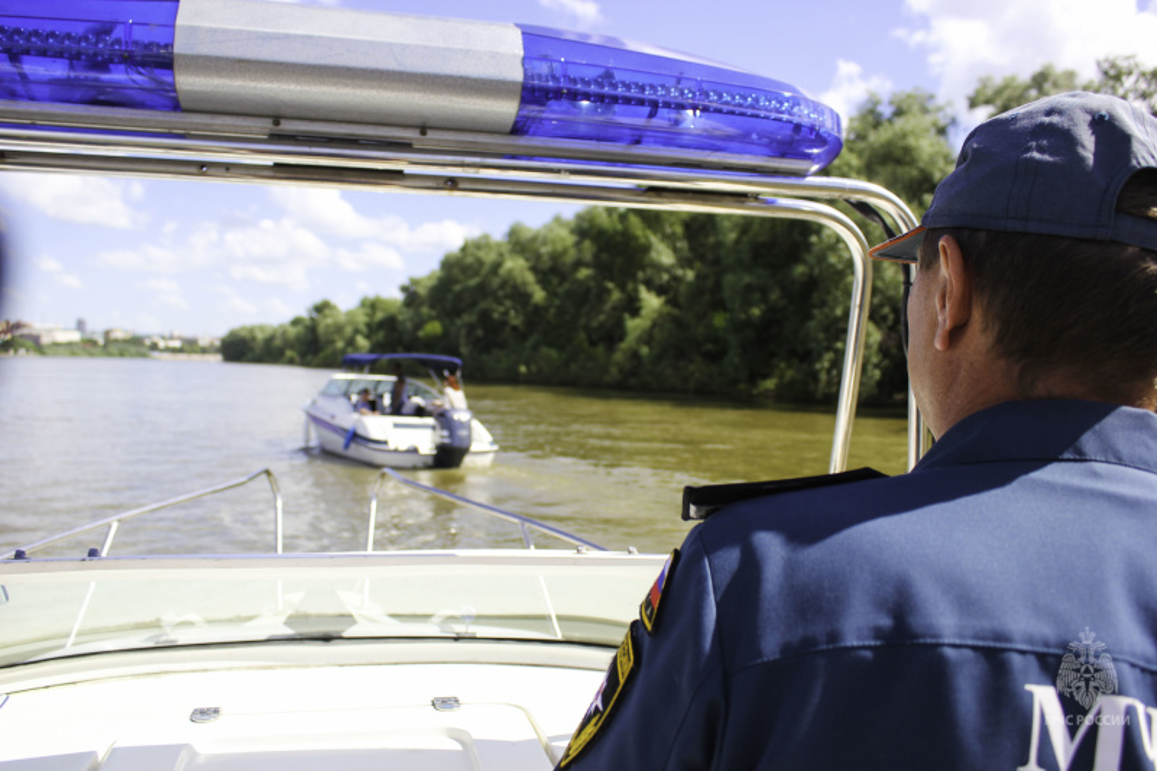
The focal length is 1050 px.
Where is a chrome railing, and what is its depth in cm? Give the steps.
Position in the image: (470, 504)
Edge pixels: (372, 495), (603, 547)
Size in the image = √((603 − 372)² + (547 − 495)²) = 237 px
Actual size ≈ 87.8 cm
Distance from the camera = focal length × actual size ÷ size in the image = 1050 × 87.8 ÷ 237 = 389.0 cm
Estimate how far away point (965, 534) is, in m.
1.462
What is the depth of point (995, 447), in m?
1.523
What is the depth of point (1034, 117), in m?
1.593
